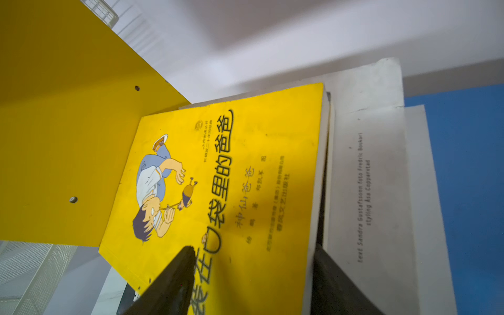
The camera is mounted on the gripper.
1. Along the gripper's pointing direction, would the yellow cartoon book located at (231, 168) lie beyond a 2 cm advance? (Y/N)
Y
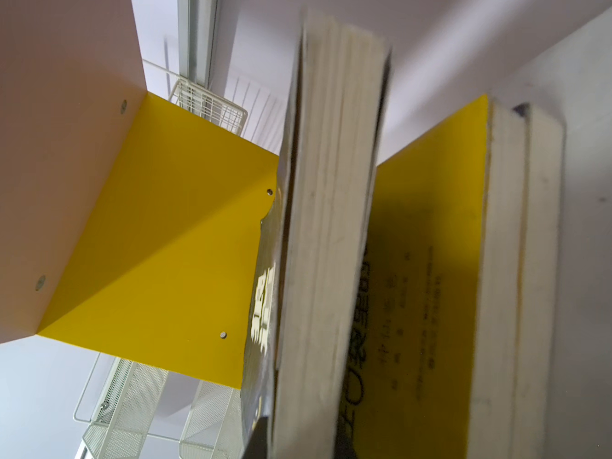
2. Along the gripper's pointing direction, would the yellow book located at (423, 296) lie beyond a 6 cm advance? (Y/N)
N
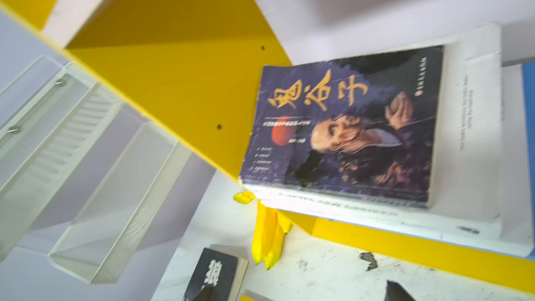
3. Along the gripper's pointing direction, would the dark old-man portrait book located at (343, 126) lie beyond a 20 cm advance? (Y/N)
N
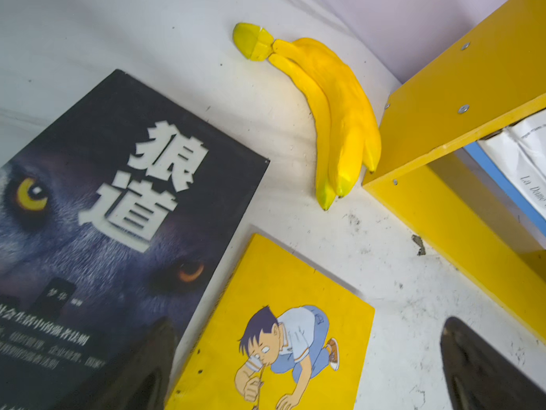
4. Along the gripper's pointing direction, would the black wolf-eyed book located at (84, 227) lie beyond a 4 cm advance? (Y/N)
Y
